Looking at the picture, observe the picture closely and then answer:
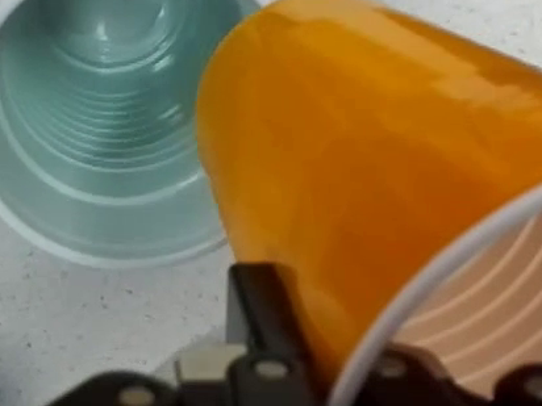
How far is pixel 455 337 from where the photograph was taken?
21.4 centimetres

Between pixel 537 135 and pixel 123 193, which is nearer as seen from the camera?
pixel 537 135

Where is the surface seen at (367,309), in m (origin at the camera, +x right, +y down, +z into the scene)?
(0.012, 0.014, 0.131)

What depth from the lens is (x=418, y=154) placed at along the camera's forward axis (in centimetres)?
14.1

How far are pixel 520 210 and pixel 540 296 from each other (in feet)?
0.300

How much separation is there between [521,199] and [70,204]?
7.16 inches

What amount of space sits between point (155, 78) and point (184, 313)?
119mm

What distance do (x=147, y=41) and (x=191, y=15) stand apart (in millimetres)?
20

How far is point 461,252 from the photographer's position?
123 mm

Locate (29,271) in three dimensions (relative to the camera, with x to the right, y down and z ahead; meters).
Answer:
(-0.106, 0.030, 0.413)

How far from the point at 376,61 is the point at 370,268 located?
0.052 meters

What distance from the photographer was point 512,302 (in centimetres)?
21.1

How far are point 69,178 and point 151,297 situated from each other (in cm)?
14.7

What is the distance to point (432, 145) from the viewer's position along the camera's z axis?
141 mm

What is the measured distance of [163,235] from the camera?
280mm

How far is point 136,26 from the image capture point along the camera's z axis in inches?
14.56

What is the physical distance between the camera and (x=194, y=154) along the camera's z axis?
12.58 inches

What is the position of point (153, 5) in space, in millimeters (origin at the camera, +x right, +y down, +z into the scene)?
(-45, -75, 368)

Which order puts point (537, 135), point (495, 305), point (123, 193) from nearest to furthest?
point (537, 135)
point (495, 305)
point (123, 193)

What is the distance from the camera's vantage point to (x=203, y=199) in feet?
0.975

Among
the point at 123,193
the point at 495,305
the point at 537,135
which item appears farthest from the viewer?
the point at 123,193
